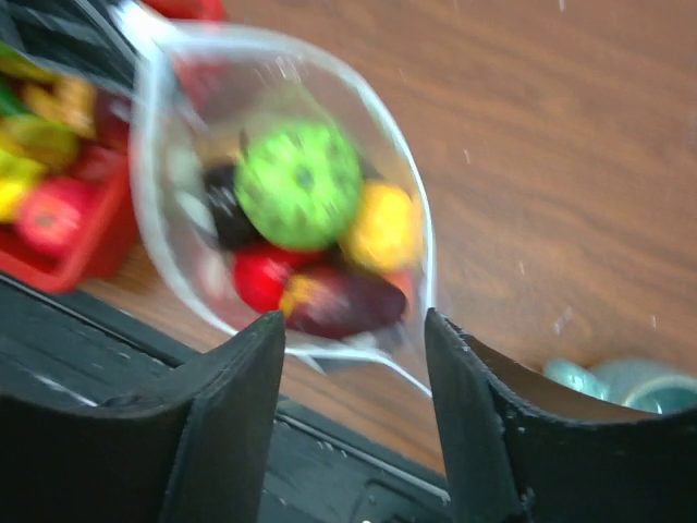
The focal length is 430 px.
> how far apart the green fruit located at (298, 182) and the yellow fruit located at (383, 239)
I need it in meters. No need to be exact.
about 0.07 meters
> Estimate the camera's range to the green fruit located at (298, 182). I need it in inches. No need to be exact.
about 9 inches
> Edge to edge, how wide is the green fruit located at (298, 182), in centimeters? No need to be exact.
about 7 centimeters
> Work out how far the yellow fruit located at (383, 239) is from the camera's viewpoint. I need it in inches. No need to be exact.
about 11 inches
